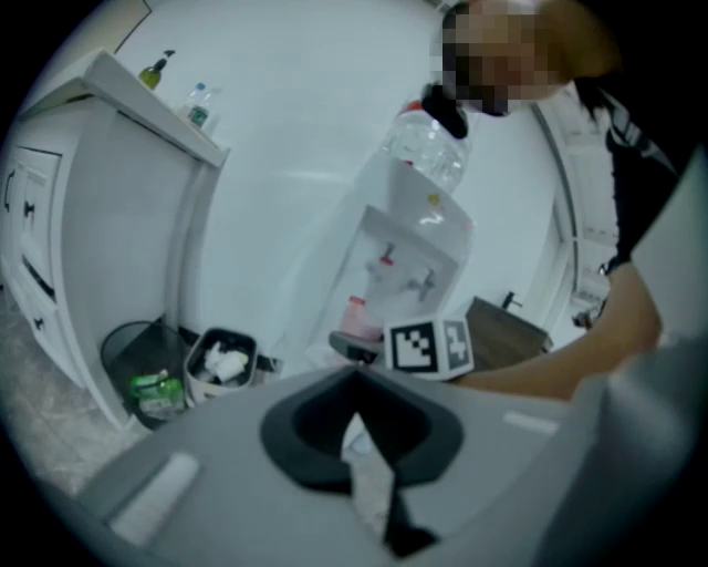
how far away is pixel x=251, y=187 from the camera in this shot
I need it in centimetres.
About 44.5 centimetres.
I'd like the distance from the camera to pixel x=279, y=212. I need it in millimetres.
About 496 millimetres.
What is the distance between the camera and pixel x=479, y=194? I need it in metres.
About 0.723 metres.
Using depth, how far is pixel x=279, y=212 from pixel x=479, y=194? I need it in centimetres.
About 98.6 centimetres.
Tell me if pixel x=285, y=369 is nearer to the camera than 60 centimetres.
Yes.
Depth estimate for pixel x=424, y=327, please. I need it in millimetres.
About 167 millimetres.
